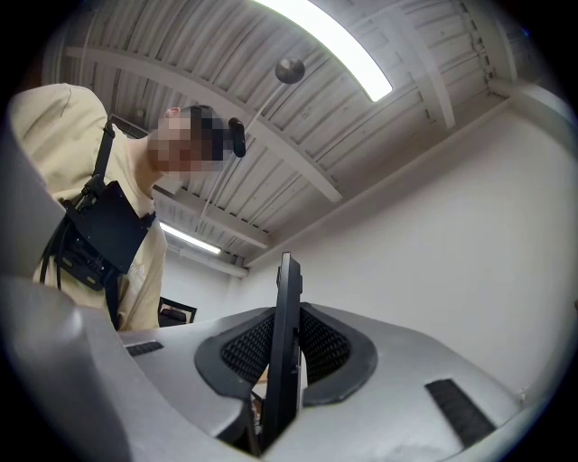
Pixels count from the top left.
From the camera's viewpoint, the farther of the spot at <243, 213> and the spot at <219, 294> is the spot at <219, 294>.
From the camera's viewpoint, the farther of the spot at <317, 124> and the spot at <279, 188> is the spot at <279, 188>.
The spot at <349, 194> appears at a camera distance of 1.56 m.
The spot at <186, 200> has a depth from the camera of 1.78 m.
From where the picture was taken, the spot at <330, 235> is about 1.64 m away.
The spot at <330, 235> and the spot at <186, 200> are 2.15 m apart.
